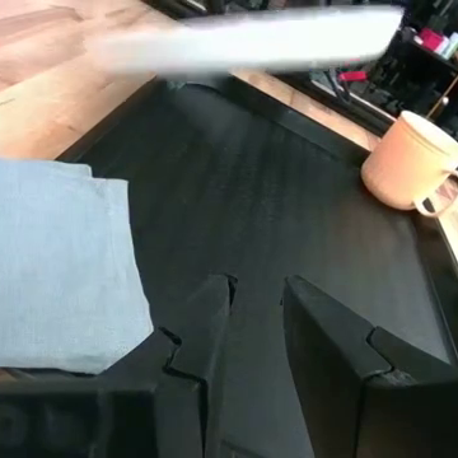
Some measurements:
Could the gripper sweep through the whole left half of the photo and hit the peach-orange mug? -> no
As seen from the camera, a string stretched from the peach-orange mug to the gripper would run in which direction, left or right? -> left
